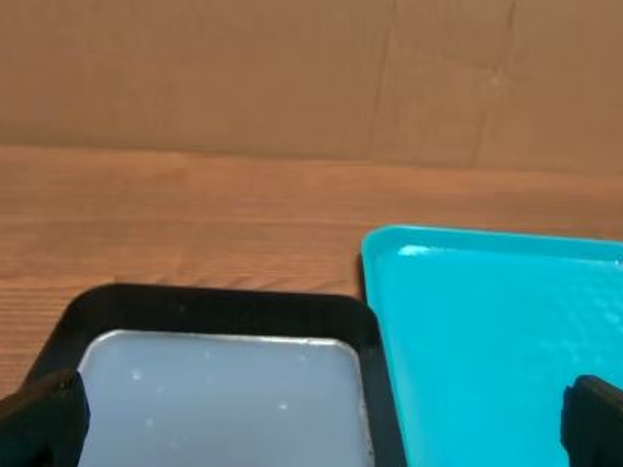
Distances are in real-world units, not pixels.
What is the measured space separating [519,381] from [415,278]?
11.9 cm

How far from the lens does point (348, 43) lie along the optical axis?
0.553 m

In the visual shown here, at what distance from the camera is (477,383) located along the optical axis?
317 mm

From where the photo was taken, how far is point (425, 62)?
0.572 m

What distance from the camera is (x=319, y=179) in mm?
569

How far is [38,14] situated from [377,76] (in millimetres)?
369

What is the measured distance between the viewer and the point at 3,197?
47.2 cm

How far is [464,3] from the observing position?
1.777 feet

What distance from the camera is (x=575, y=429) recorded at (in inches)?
3.58

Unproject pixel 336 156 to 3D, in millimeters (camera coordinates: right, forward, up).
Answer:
(32, 623, 98)

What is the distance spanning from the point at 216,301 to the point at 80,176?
0.293 metres

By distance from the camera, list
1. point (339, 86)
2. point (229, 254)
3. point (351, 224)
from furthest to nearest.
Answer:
1. point (339, 86)
2. point (351, 224)
3. point (229, 254)

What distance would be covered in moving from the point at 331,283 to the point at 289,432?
0.496ft

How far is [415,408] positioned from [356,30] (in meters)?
0.418

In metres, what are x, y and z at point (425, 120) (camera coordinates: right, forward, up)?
(0.143, 0.608, 0.142)

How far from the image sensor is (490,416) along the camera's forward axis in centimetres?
29.6

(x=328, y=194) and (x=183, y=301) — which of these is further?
(x=328, y=194)

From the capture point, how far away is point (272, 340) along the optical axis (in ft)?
1.069

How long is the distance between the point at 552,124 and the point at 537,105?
0.126 feet

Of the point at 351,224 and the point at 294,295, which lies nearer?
the point at 294,295

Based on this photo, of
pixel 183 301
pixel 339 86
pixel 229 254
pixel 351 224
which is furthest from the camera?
pixel 339 86

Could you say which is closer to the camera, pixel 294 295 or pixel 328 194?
pixel 294 295

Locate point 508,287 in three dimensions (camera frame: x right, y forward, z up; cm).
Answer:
(16.7, 41.1, -4.6)
